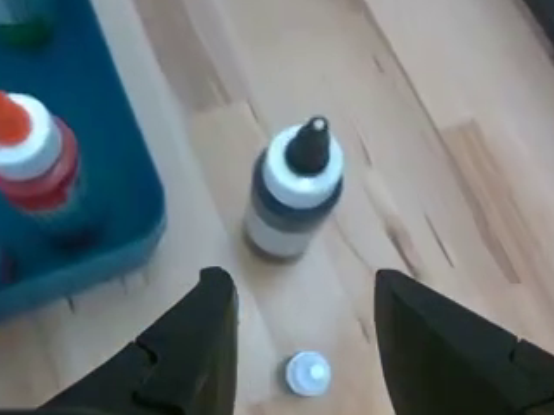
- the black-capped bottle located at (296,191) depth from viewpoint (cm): 19.3
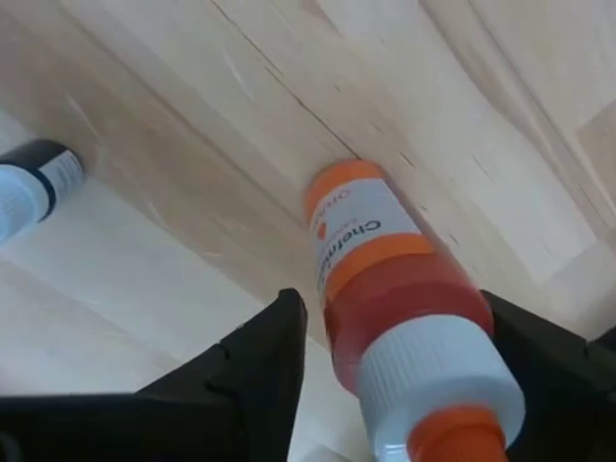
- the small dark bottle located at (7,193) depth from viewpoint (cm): 10.5
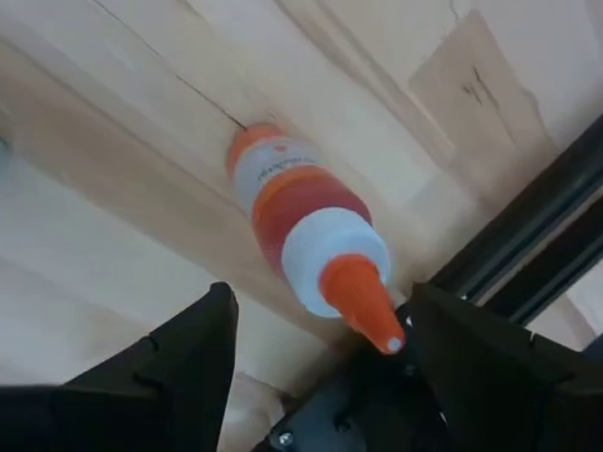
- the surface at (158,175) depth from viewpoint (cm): 17.6
